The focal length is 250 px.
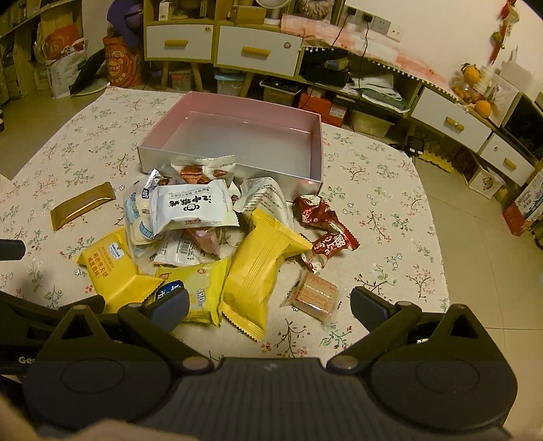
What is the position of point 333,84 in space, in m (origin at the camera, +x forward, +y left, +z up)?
(0.958, -0.284, 0.647)

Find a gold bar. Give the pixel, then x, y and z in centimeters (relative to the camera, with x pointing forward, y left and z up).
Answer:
(81, 203), at (27.8, 26.0, 3.8)

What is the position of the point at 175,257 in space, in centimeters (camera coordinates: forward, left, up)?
(25.2, 9.9, -2.9)

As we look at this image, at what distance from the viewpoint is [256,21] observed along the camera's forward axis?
2.663 ft

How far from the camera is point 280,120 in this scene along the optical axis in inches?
17.63

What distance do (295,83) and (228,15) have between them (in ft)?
1.562

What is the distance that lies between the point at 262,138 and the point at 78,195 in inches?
12.57

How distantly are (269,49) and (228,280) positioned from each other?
1061 mm

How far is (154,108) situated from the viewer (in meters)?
0.452

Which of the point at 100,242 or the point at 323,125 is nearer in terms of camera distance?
the point at 100,242

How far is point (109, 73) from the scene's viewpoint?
3.457 feet

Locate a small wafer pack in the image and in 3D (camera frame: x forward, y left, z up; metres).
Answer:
(314, 294), at (0.246, -0.045, -0.065)

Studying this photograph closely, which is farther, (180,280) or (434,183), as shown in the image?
(434,183)

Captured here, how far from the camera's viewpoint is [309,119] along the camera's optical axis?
0.437 metres

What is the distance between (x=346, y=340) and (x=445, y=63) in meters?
1.489

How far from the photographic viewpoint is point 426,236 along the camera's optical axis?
354 mm

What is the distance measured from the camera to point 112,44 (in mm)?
898

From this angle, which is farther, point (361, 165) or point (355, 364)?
point (361, 165)

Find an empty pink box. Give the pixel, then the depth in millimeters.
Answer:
[317, 142], 396 millimeters

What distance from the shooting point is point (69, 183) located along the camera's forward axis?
1.005 feet

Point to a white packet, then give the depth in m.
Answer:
(190,207), 0.229 m
